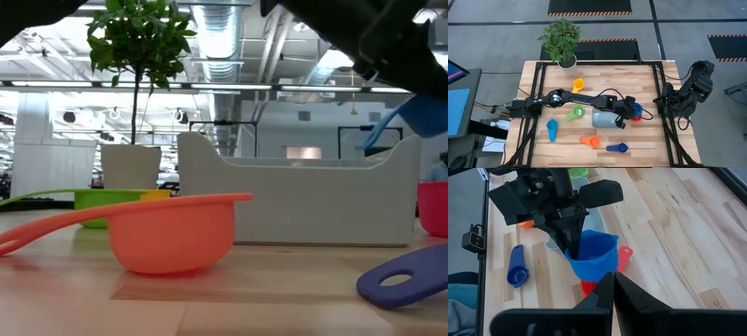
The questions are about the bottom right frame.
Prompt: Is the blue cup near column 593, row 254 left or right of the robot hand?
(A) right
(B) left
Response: (B) left

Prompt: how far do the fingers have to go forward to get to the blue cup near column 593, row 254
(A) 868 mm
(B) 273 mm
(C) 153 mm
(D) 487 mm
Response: (C) 153 mm

